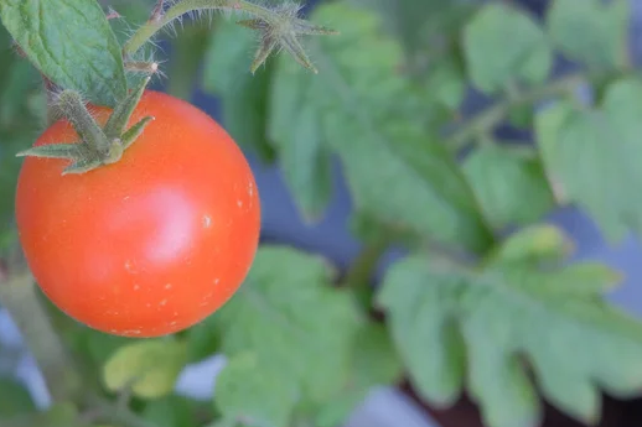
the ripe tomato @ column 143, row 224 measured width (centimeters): 3.8
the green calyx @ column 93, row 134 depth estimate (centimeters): 18.3
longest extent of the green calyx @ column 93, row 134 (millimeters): 25
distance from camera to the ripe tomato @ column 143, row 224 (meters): 0.189
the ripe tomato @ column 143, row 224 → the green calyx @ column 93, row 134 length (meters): 0.017
